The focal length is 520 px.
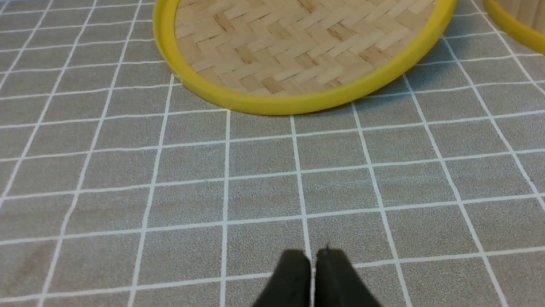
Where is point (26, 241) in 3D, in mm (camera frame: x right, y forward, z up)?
(-142, 310, -51)

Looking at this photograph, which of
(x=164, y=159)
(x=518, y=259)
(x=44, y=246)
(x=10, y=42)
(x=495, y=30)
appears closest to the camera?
(x=518, y=259)

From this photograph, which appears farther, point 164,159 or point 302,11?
point 302,11

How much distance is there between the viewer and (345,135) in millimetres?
361

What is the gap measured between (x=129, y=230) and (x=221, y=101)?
128 millimetres

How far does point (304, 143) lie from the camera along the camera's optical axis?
35.8 centimetres

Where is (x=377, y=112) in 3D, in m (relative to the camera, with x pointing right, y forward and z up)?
(0.078, 0.379, 0.031)

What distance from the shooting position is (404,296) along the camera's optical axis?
0.855 feet

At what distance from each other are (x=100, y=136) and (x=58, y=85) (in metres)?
0.087

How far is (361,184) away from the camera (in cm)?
32.3

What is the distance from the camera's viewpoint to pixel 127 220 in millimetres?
317

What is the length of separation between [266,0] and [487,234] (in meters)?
0.279

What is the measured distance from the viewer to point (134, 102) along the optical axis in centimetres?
41.2

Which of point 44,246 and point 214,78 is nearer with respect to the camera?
point 44,246

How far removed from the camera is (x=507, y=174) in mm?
319

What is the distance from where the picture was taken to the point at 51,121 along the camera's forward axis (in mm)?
400

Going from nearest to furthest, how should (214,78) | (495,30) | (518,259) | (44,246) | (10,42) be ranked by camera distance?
(518,259) < (44,246) < (214,78) < (495,30) < (10,42)

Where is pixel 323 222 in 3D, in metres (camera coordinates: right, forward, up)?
(0.030, 0.302, -0.041)

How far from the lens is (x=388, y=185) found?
1.053ft

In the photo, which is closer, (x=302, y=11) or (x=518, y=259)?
(x=518, y=259)

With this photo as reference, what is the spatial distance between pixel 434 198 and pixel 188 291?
6.03 inches

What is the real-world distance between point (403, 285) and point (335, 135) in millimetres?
129

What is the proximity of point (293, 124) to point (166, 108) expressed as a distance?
102mm
